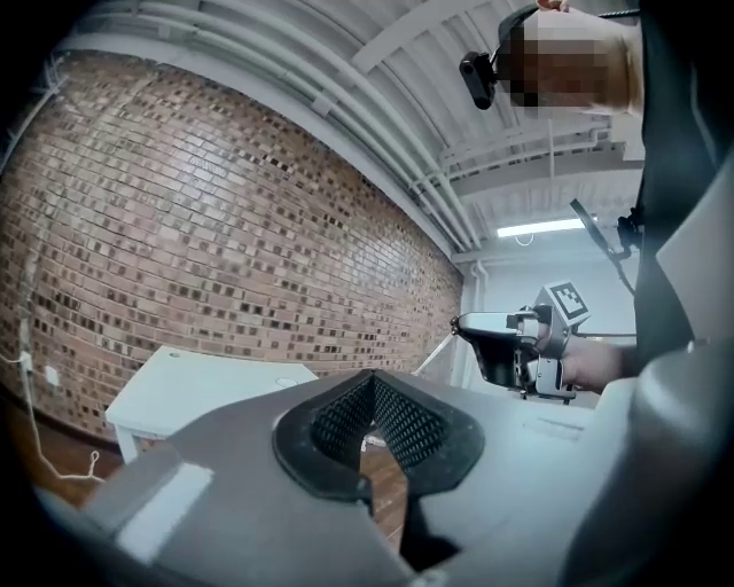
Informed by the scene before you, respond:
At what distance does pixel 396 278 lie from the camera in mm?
1738

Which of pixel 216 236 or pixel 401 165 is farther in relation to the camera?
pixel 401 165

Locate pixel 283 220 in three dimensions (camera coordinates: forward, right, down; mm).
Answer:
(962, -520, -430)

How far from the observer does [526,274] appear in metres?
2.42

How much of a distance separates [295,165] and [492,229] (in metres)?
3.13

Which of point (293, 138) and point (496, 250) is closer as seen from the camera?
point (293, 138)

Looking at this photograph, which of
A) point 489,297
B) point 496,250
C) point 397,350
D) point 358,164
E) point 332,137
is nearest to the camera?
point 332,137

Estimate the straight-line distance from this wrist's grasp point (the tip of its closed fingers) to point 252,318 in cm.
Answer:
98.8

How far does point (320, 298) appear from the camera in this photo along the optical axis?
1150 millimetres

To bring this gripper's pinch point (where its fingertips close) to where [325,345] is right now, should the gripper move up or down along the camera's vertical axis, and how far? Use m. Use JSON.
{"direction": "down", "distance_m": 0.337}

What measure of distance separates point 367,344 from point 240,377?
101.1 centimetres

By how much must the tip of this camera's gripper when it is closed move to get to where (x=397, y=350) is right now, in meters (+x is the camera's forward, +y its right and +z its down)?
(1.640, 0.296, 0.578)

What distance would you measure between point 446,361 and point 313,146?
340.8cm

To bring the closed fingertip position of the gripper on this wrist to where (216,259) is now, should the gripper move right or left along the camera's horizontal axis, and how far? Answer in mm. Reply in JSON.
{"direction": "left", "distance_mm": 787}

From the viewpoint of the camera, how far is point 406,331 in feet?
6.14

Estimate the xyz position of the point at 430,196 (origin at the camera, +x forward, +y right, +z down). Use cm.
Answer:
(192.3, 76.9, -116.3)

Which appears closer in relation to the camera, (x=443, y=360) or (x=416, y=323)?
(x=416, y=323)

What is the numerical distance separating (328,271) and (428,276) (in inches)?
59.37

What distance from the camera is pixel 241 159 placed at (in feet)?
2.43

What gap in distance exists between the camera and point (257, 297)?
868mm

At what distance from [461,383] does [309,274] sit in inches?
129.77

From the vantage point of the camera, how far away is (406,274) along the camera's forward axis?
1.87 m

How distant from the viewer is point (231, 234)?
0.76 meters

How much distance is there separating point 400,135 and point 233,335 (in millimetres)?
2017

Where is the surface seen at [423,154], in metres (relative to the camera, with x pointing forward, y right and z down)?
(1.235, 0.479, -1.183)

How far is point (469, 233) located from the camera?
7.824 ft

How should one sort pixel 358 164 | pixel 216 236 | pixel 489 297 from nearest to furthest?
pixel 216 236, pixel 358 164, pixel 489 297
